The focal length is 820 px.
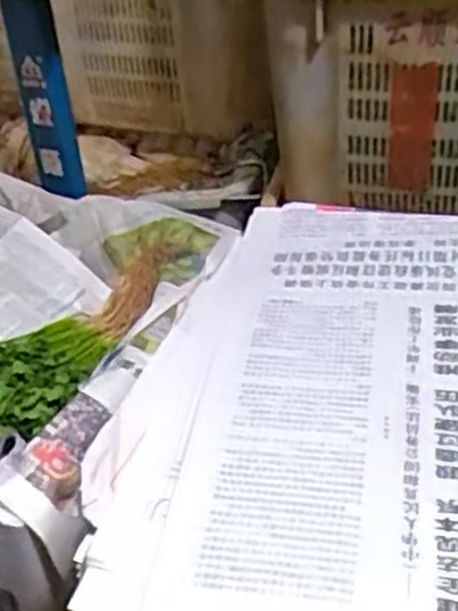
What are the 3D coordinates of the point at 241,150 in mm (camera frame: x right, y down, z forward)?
(21, -256, 1361)

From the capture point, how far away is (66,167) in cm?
105.6

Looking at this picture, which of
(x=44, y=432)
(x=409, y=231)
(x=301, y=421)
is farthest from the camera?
(x=44, y=432)

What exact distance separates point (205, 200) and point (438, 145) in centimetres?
38.0

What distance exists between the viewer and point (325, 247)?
1.549 feet

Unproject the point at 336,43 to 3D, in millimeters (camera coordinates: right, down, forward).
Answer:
(136, -328, 1034)

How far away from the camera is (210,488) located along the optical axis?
1.121 feet

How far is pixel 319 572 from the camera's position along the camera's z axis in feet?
1.008

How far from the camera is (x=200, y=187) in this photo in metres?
1.285

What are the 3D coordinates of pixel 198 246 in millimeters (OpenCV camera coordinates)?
(-33, -63, 872)

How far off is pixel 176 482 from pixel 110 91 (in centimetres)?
116.0

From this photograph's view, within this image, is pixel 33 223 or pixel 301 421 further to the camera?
pixel 33 223

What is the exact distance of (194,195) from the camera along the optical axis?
50.25 inches

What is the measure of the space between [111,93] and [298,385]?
111.9cm

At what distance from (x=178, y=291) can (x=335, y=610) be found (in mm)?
533

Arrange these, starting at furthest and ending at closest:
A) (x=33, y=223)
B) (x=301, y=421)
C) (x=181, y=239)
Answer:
(x=33, y=223) → (x=181, y=239) → (x=301, y=421)

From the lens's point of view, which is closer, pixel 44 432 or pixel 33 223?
pixel 44 432

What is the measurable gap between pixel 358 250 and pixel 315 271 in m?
0.030

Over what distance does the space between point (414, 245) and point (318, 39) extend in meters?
0.658

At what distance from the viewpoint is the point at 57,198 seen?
988 mm

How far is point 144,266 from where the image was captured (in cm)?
90.5

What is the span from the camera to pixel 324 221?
0.492 m

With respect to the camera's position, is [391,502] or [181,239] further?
[181,239]
